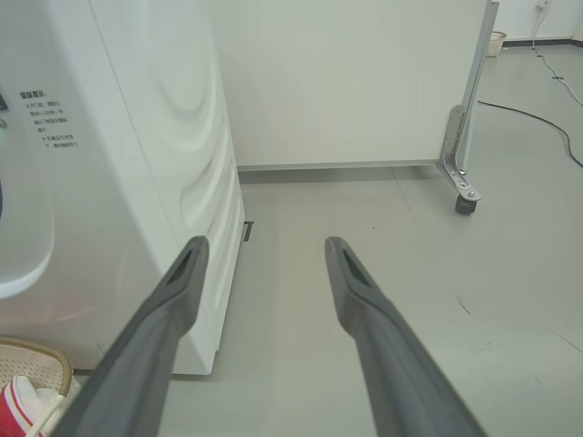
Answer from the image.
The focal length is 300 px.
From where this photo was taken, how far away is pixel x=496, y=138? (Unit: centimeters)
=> ~122.6 centimeters
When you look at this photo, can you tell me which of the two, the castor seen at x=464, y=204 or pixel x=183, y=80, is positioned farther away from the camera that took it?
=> the castor seen at x=464, y=204
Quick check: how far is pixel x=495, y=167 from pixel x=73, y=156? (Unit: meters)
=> ~1.157 meters
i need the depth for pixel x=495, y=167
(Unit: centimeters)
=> ~103.8 centimeters
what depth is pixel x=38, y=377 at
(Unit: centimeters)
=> ~40.4 centimeters
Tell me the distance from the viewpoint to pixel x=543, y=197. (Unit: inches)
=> ~35.0 inches
